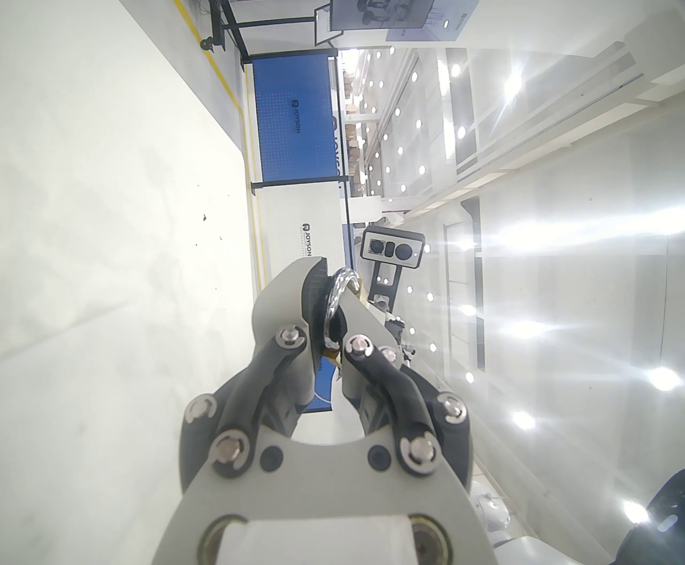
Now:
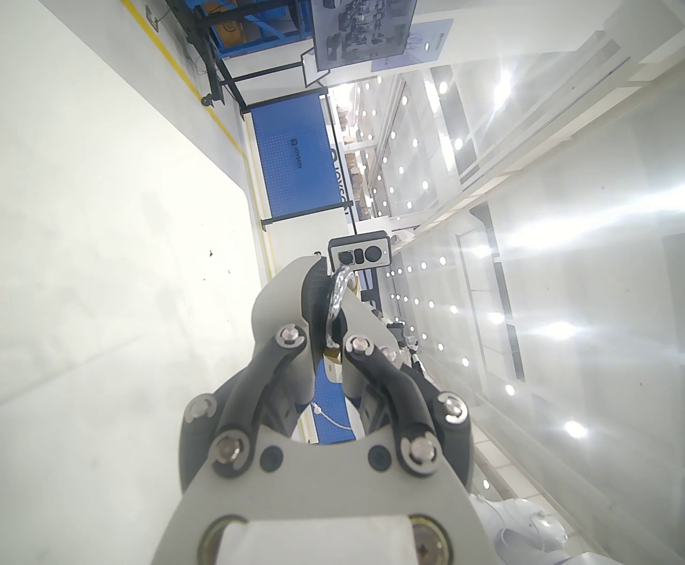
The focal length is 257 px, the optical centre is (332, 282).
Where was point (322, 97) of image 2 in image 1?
[331, 59]
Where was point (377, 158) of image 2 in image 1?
[377, 133]
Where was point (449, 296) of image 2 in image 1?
[428, 283]
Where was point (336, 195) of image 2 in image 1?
[331, 167]
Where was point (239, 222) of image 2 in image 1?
[234, 186]
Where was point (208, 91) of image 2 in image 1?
[210, 33]
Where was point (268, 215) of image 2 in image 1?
[259, 178]
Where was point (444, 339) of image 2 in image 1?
[417, 324]
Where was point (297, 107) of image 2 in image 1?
[302, 66]
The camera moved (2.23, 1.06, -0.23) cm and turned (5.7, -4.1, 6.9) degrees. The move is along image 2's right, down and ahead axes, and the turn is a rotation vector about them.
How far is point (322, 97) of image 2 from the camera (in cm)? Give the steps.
Match in image 1: (331, 59)
Lens distortion: too large to triangulate
Depth by eye ~ 328.1 cm
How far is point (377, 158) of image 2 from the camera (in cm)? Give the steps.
Match in image 1: (377, 133)
Lens distortion: small
With the camera's turn undone = (377, 133) rotated by (-5.7, 4.1, -6.9) degrees = (377, 159)
Disparity in y = 159 - 158 = 1 px, too small to triangulate
Depth by eye ~ 660.6 cm
